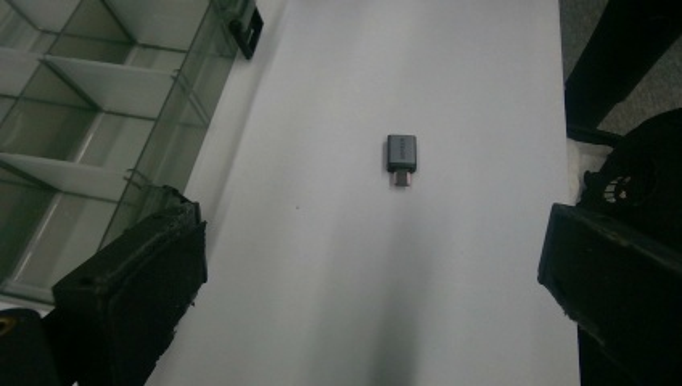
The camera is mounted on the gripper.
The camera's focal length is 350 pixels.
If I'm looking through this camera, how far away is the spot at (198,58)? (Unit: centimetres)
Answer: 16.1 centimetres.
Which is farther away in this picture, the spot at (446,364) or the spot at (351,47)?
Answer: The spot at (351,47).
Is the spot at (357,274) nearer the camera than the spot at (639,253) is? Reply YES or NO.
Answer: NO.
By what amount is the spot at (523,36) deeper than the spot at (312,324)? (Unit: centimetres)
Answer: 5.8 centimetres.
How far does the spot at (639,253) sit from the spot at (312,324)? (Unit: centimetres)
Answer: 12.0 centimetres.
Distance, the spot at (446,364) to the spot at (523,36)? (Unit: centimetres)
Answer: 19.1 centimetres.
